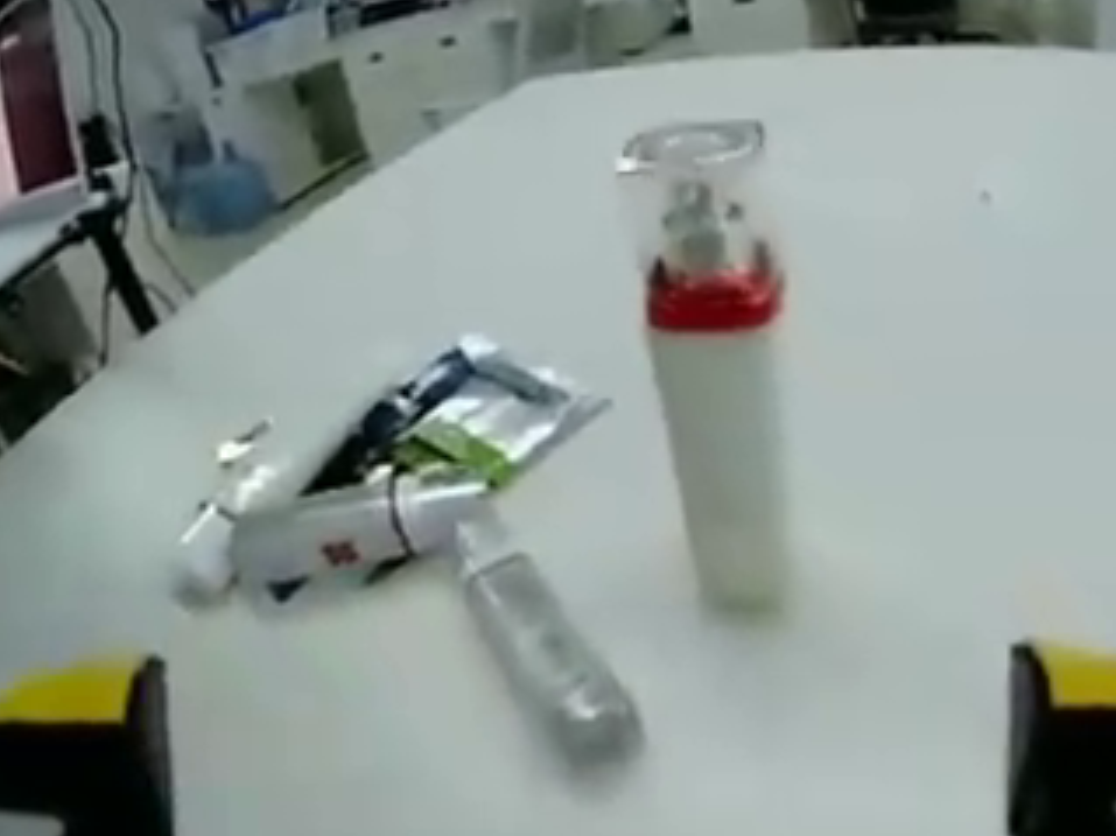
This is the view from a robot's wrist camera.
<question>How wide should I open the fingers to get around the bottle at pixel [690, 173]? Report lengths in centimetres. Leave out the unit.</question>
<answer>3.5</answer>
